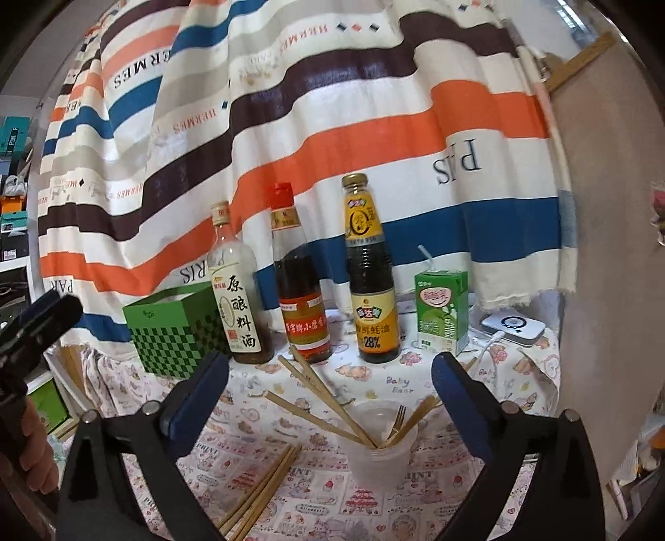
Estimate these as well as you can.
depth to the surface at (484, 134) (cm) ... 19.3
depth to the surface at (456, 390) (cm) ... 7.9
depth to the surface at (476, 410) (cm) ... 6.4
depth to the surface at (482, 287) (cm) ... 23.8
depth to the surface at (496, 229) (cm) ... 21.4
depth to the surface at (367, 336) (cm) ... 31.8
